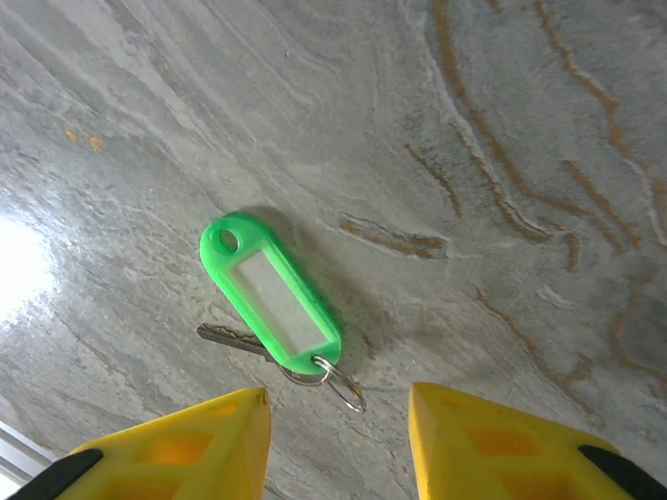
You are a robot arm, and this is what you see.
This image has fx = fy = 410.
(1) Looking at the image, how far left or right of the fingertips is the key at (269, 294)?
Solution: Left 1.8 centimetres.
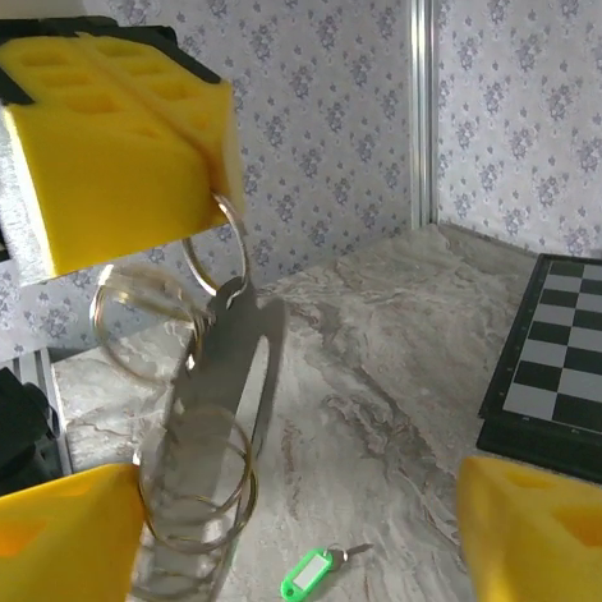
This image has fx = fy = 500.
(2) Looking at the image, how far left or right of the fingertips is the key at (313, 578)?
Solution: Right 1.4 centimetres.
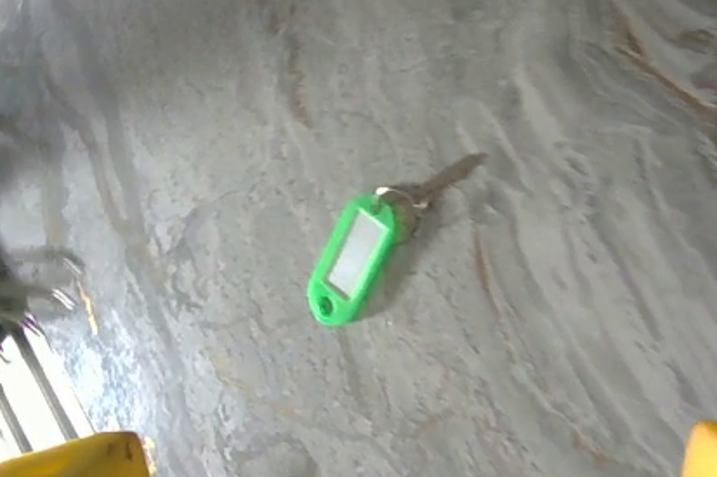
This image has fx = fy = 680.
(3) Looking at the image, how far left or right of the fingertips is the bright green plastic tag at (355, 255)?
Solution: Left 1.9 centimetres.
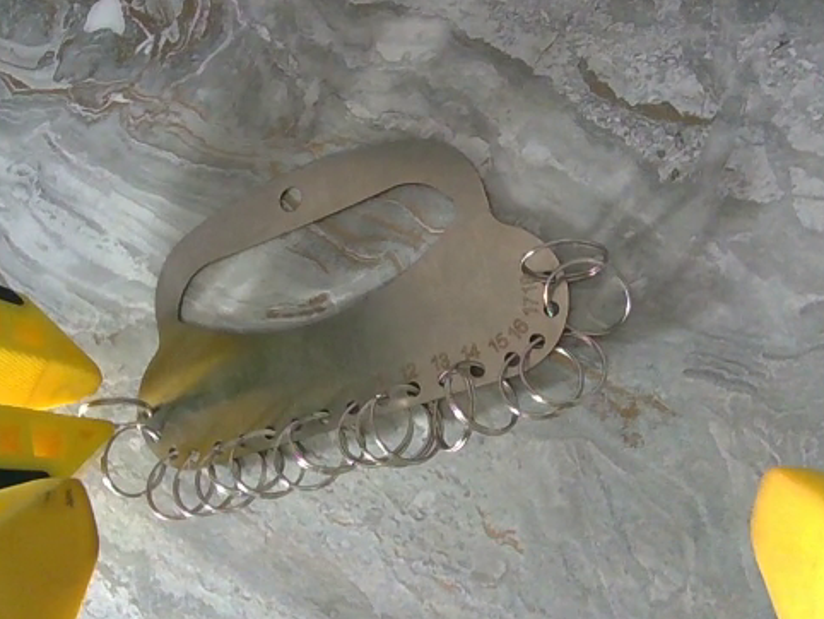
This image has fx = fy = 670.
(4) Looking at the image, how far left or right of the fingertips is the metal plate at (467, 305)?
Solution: Right 1.4 centimetres.
